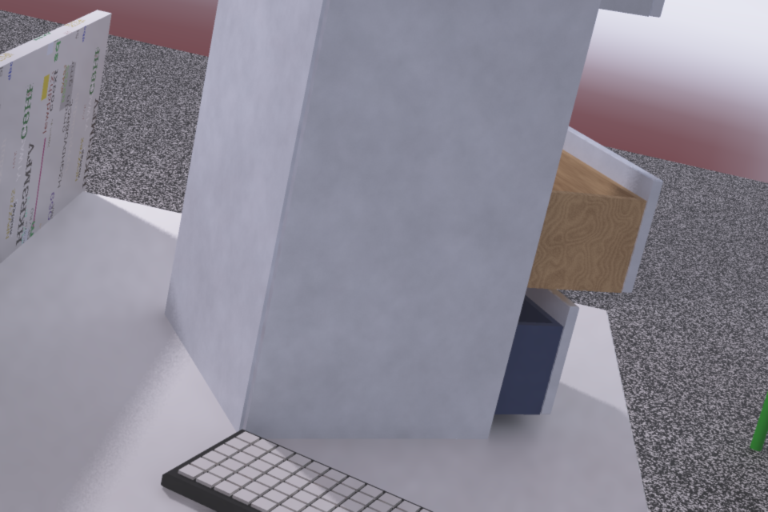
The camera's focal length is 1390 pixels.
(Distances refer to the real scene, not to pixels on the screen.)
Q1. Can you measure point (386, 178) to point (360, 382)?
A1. approx. 21 cm

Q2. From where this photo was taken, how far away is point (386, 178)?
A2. approx. 129 cm

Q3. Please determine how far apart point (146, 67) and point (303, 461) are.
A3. approx. 466 cm

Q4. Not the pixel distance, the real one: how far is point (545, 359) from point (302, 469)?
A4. approx. 33 cm

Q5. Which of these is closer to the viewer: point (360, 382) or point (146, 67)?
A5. point (360, 382)

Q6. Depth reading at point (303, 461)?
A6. approx. 128 cm

